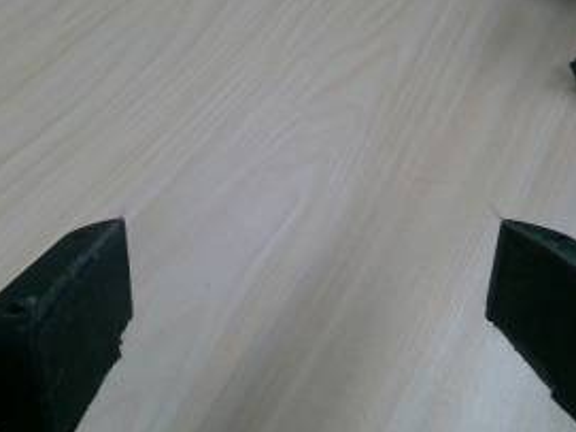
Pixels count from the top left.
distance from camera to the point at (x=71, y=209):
22.0 cm
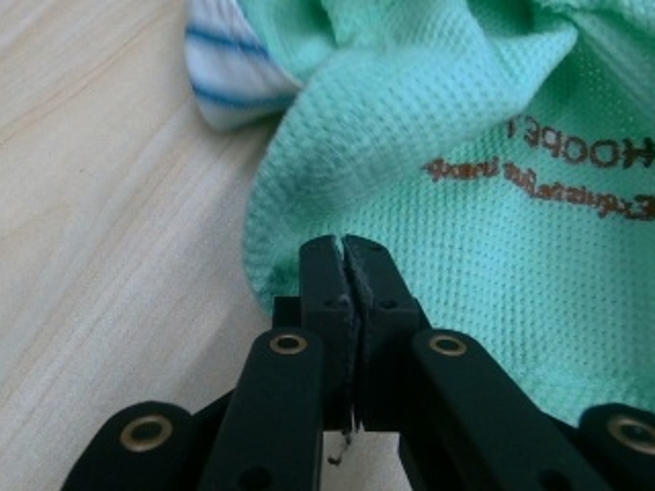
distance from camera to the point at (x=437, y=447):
6.5 cm
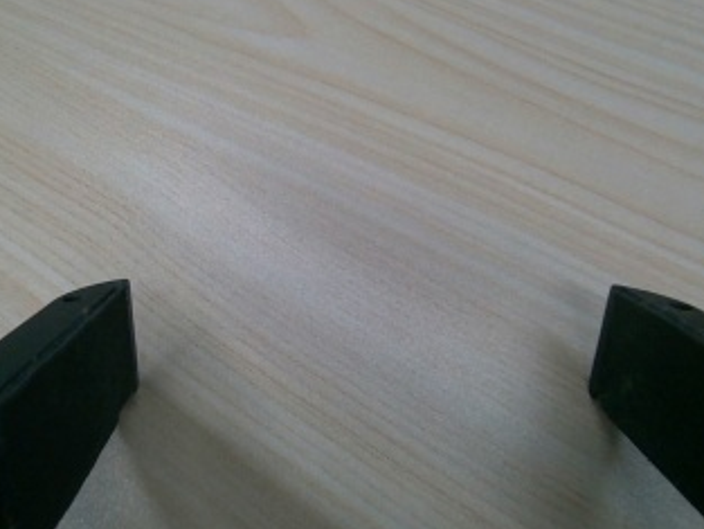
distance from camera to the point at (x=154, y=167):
12.1 cm
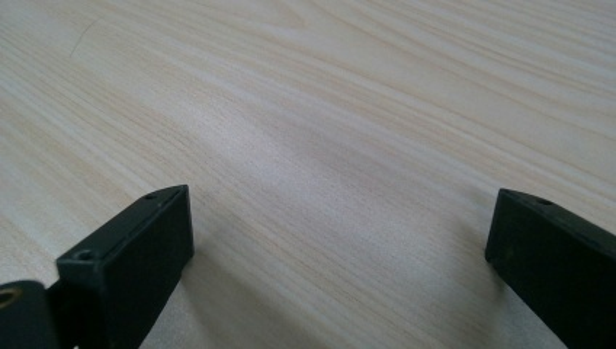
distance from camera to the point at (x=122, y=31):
14.6 cm
